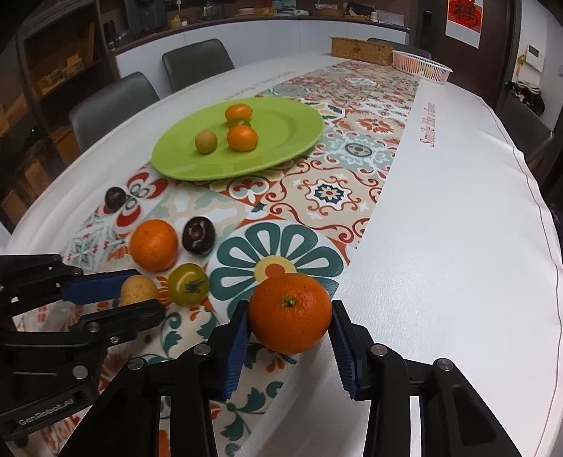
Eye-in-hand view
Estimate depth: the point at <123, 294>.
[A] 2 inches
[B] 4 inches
B

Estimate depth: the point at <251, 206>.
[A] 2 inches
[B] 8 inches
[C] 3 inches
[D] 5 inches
B

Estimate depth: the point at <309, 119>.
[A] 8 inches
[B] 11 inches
B

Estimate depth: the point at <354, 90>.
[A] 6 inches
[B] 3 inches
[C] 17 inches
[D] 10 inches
C

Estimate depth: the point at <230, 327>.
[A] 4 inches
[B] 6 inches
A

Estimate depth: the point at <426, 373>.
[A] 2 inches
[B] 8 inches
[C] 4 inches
A

